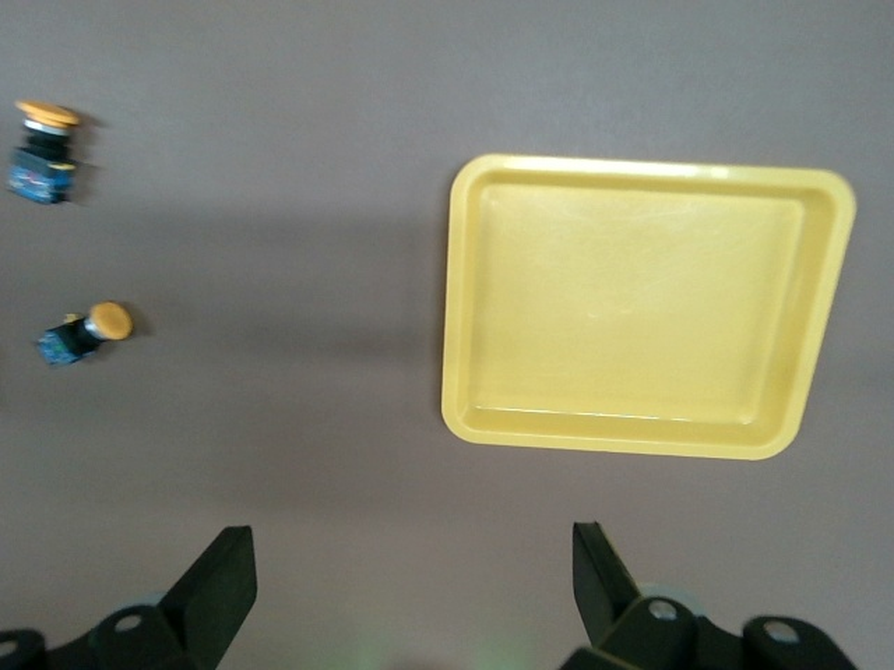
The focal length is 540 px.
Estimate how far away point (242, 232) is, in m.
0.497
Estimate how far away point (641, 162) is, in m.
0.459
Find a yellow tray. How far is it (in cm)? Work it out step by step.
Position in the image: (643, 321)
Endpoints: (446, 297), (829, 317)
Apparent span = √((829 − 446)² + (317 − 297)²) = 384 px
Physical span ≈ 34.1 cm
Depth = focal length × physical span ÷ apparent span = 540 × 34.1 ÷ 384 = 48.0 cm
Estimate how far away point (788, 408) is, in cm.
50.0
